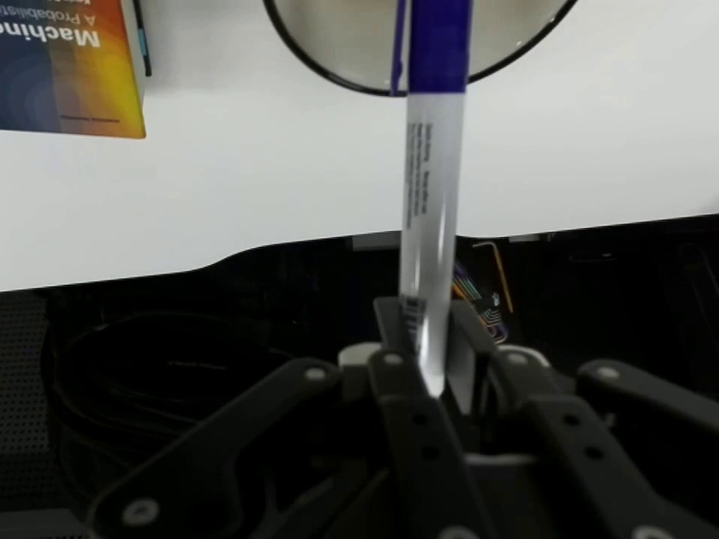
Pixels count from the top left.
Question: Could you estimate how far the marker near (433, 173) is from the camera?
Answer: Along the camera's viewing axis, the marker near (433, 173) is 0.144 metres out.

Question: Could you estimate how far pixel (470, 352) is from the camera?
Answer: Along the camera's viewing axis, pixel (470, 352) is 0.139 metres out.

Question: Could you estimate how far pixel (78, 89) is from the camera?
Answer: Along the camera's viewing axis, pixel (78, 89) is 0.235 metres out.

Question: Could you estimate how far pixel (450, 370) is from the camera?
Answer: Along the camera's viewing axis, pixel (450, 370) is 0.159 metres out.

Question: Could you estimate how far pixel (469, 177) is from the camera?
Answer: Along the camera's viewing axis, pixel (469, 177) is 0.396 metres out.

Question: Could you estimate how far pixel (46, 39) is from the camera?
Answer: Along the camera's viewing axis, pixel (46, 39) is 0.212 metres out.

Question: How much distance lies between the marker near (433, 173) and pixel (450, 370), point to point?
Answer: A string stretched from the marker near (433, 173) to pixel (450, 370) would measure 0.056 metres.

